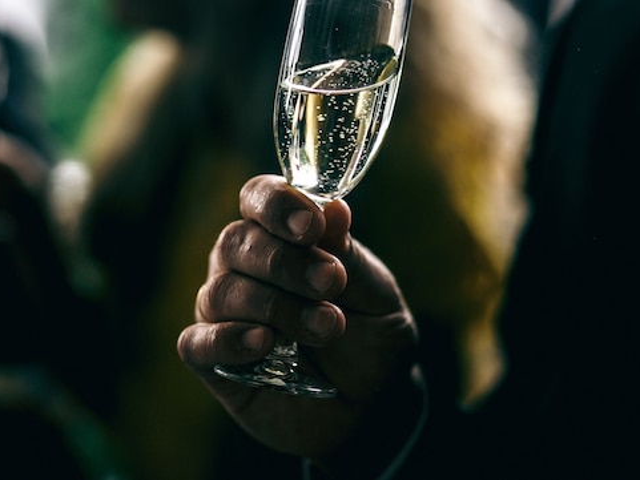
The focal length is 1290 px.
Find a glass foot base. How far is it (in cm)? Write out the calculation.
Location: (276, 380)
Edge pixels: (214, 368), (335, 392)
Size in pixels = sqrt((335 - 214)^2 + (392 - 368)^2) = 123 px
Real size: about 5.7 cm
Distance = focal length * real size / size in pixels = 1290 * 5.7 / 123 = 59.8 cm
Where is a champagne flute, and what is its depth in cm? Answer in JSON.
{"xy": [334, 101], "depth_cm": 57.5}
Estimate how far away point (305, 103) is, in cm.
57.7
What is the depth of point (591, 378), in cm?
66.7
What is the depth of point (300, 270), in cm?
56.1
